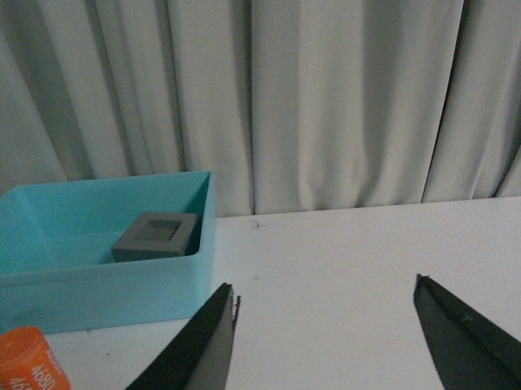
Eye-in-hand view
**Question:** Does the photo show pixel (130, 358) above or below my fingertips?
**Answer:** Pixel (130, 358) appears below the fingertips in the photo.

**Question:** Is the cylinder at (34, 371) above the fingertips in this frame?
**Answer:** No.

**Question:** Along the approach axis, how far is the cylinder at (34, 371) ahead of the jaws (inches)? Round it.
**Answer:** 5 in along the approach axis.

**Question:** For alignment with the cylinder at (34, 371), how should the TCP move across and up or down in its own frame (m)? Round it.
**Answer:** Go 0.23 m to the left and 0.21 m down.

